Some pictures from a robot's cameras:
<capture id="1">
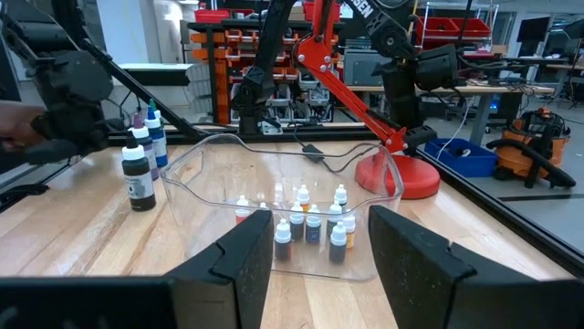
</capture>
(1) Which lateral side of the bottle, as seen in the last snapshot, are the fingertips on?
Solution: right
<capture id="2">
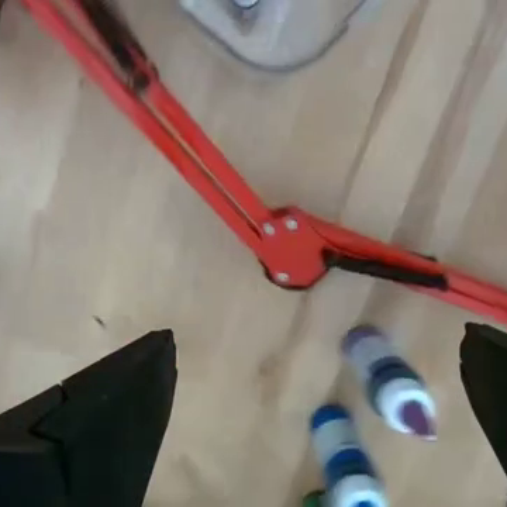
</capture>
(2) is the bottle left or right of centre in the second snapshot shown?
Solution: right
